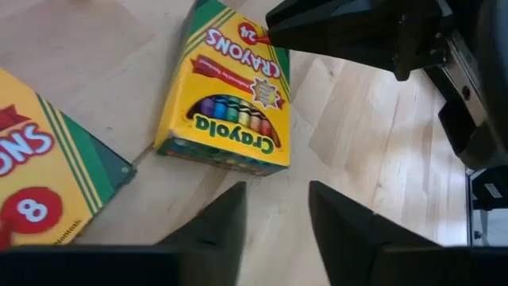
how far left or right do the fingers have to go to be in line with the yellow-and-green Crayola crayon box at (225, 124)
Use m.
left 0.027 m
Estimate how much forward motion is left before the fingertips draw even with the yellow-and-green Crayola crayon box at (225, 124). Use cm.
3.8 cm
